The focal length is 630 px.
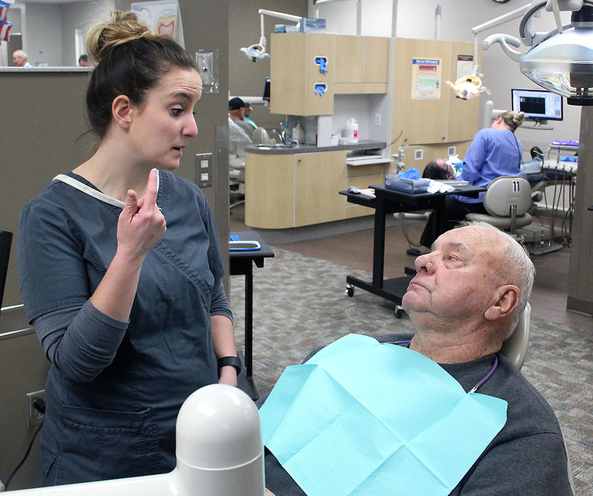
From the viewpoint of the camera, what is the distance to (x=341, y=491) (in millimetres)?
1233

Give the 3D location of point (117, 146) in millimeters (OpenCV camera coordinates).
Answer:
(-367, -208, 1289)

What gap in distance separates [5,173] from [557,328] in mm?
3329

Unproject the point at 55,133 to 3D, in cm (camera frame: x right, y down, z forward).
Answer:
(-77, -37, 200)

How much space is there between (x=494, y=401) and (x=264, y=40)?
19.2 feet

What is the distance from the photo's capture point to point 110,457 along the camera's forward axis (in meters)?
1.27

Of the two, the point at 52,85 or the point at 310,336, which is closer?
the point at 52,85

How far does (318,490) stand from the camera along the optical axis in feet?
4.10

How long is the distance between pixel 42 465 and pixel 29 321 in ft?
1.18

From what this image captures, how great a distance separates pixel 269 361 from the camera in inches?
134

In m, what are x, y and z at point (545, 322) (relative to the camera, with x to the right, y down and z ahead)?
(1.61, 0.48, 4.05)

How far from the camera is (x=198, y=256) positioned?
1378 mm

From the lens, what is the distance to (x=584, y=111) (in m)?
4.00

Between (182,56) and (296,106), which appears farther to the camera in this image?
(296,106)

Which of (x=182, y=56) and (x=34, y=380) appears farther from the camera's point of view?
(x=34, y=380)

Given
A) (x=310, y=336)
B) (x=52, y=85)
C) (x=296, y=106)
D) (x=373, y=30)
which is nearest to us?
(x=52, y=85)

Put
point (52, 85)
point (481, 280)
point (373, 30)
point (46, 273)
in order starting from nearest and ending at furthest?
point (46, 273), point (481, 280), point (52, 85), point (373, 30)

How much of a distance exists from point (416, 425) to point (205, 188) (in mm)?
1519

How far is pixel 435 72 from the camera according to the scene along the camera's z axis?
704 cm

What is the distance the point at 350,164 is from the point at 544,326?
9.81 feet

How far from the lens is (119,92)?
1280mm

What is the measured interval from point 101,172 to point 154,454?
23.3 inches

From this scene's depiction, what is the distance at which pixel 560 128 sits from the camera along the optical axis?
7.12m
